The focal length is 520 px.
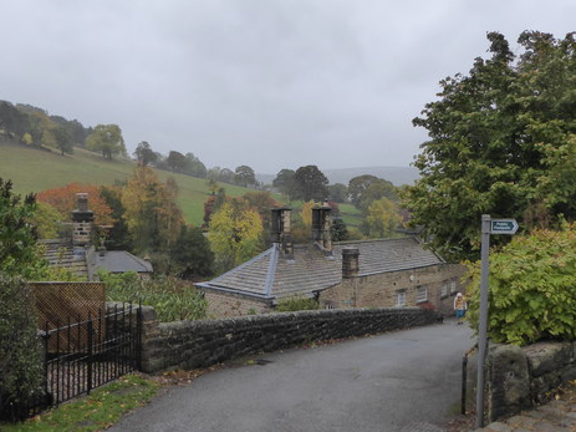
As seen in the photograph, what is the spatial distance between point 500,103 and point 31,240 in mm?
10001

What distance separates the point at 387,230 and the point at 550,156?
71694mm

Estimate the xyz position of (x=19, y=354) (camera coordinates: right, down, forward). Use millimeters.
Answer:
(-3125, 1607, 5847)

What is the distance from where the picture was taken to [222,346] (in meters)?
10.1

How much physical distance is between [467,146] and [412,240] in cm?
2883

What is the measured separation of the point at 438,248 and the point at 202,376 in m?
6.11

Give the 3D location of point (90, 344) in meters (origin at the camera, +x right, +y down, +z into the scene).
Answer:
(-2.85, 1.85, 7.29)

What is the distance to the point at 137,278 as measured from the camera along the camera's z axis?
1767 centimetres

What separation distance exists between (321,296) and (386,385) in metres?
18.7

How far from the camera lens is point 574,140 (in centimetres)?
943

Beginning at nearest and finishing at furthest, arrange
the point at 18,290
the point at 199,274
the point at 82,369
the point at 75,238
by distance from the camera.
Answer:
1. the point at 18,290
2. the point at 82,369
3. the point at 75,238
4. the point at 199,274

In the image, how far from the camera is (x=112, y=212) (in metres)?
58.9

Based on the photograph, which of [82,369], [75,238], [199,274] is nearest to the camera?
[82,369]

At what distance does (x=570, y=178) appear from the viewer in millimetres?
9813

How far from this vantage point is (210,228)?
63975mm

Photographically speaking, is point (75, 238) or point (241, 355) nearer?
point (241, 355)

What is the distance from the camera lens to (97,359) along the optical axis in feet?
27.0

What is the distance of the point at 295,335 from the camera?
12552 mm

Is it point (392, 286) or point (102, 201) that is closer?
point (392, 286)

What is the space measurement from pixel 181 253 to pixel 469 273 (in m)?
47.1

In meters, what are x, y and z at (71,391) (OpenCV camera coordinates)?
(-3.21, 2.60, 7.50)

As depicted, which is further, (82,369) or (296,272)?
(296,272)

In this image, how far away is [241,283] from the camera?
2664 centimetres
